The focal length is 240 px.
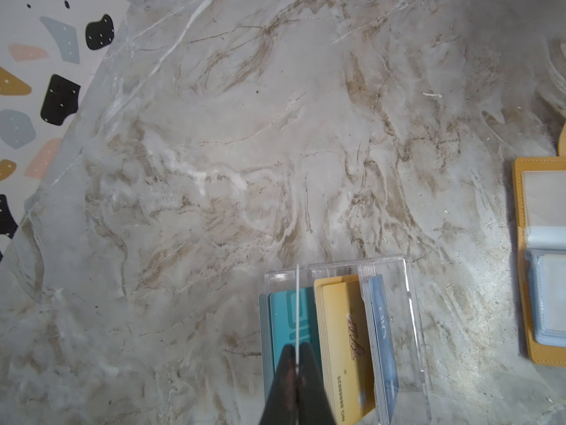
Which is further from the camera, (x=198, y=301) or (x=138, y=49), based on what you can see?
(x=138, y=49)

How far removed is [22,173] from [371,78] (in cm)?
42.0

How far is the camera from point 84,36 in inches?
12.87

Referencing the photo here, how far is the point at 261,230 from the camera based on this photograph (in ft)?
0.79

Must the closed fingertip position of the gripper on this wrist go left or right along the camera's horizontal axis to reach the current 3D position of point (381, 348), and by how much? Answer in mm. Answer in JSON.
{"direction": "right", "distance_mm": 62}

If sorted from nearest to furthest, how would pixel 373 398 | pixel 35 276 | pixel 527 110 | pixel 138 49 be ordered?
pixel 373 398 → pixel 527 110 → pixel 35 276 → pixel 138 49

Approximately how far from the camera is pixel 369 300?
0.509ft

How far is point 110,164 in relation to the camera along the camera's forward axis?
0.958 feet

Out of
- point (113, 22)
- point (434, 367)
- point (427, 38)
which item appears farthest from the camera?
point (113, 22)

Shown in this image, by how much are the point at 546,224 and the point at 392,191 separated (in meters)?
0.12

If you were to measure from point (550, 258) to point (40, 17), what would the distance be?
21.35 inches

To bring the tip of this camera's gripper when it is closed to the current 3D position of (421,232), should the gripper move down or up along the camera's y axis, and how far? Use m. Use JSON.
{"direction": "up", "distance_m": 0.037}

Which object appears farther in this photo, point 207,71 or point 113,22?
point 113,22

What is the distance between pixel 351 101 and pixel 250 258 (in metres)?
0.18

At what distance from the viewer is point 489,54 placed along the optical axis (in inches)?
9.08

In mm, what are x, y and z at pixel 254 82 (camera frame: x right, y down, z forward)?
(-31, -135, 277)

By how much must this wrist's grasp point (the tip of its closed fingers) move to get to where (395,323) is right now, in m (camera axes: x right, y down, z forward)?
(0.093, 0.035, 0.106)

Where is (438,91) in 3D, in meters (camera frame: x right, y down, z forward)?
(0.154, -0.111, 0.233)

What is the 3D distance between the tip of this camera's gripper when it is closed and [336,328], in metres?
0.08

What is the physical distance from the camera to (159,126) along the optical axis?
28.9cm

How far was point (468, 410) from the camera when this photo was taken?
17.6 cm

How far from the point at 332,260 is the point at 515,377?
166 millimetres

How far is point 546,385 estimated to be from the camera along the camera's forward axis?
0.555 feet

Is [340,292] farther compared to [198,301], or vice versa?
[198,301]

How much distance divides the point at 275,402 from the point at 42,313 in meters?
0.33

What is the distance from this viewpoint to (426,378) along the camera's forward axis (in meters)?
0.19

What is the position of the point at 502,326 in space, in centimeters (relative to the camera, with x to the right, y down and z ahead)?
(18.0, 8.7, 18.3)
